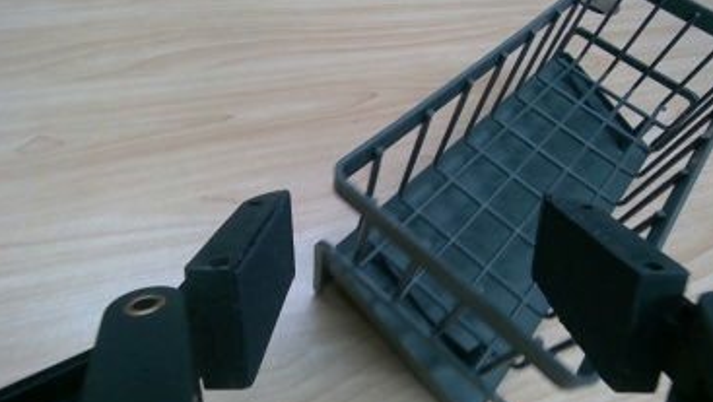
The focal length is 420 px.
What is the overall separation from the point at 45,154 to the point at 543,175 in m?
0.292

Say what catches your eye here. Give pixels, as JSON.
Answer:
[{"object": "dark grey wire basket", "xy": [546, 169]}]

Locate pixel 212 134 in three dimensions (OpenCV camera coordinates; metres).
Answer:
(-0.087, -0.040, 0.259)

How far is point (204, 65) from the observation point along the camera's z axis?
28.9cm

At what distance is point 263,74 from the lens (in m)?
0.292

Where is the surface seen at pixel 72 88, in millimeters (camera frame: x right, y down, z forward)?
(-173, -69, 264)

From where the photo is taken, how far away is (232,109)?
272 millimetres

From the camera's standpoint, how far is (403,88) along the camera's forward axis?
30.4 centimetres

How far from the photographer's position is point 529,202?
25.3 centimetres

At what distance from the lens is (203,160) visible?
0.248m

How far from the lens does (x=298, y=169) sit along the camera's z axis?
0.830 ft

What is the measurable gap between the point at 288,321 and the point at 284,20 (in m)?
0.233

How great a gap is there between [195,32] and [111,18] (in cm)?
5.7

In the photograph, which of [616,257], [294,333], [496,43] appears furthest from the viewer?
[496,43]

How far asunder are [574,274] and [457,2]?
35.6cm

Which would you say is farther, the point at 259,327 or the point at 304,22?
the point at 304,22

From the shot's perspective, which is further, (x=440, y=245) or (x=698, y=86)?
(x=698, y=86)

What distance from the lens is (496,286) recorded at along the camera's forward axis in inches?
8.67
